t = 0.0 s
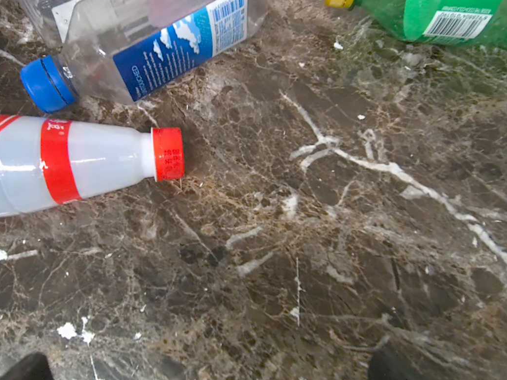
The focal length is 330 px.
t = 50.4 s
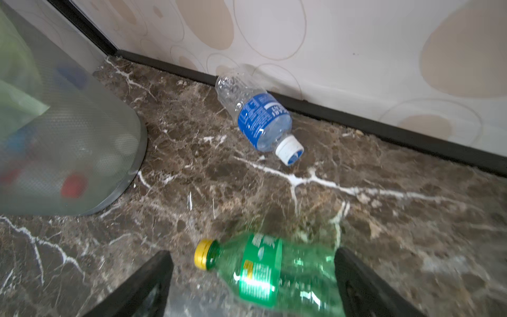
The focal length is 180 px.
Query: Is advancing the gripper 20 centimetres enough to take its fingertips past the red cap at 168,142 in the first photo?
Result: yep
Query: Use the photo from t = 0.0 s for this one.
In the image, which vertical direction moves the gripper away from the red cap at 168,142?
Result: down
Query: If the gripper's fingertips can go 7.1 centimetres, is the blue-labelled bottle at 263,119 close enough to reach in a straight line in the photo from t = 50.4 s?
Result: nope
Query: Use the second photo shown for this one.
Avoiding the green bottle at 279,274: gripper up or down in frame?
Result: up
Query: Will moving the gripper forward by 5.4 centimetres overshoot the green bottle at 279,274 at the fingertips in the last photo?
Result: yep
